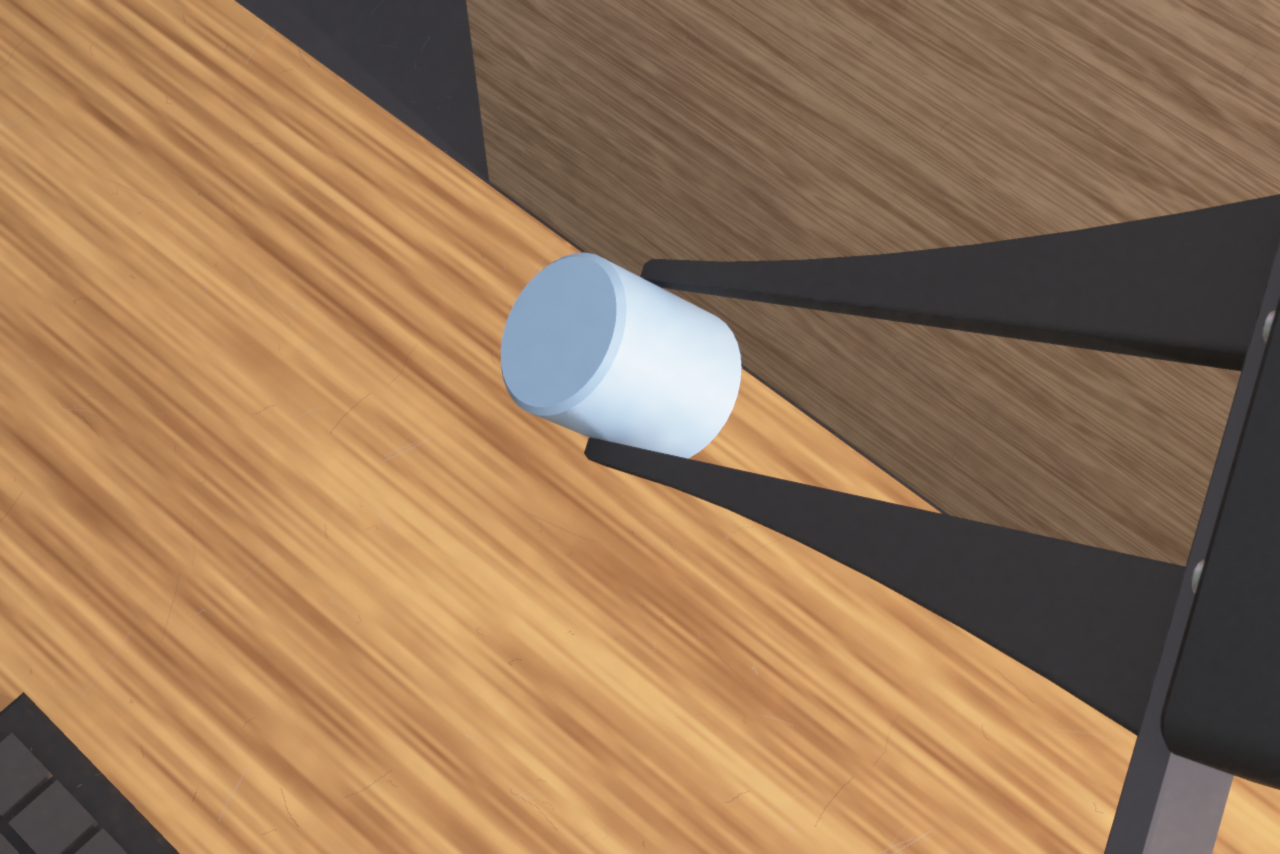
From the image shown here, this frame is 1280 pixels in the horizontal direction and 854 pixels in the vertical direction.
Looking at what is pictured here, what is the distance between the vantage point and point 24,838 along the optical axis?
1.649ft

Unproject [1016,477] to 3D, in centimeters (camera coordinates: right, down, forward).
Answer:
(23.0, 3.1, 119.1)

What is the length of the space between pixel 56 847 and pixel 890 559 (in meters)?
0.29

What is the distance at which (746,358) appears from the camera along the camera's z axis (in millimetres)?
1333

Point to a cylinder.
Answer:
[619,358]

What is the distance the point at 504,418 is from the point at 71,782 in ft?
0.53

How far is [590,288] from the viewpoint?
1.104ft

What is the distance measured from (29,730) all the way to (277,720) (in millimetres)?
65

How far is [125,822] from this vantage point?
19.98 inches

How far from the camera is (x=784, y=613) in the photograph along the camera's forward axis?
55.0 centimetres

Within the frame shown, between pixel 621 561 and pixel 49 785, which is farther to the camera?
pixel 621 561

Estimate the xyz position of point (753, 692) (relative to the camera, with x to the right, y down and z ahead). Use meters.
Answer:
(0.031, 0.073, 0.538)

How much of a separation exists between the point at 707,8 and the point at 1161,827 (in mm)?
862

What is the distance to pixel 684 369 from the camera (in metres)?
0.34

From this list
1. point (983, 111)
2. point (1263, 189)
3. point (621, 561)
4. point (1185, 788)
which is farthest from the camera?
point (983, 111)

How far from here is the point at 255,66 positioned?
648 mm

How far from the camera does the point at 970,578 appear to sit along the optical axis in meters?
0.28
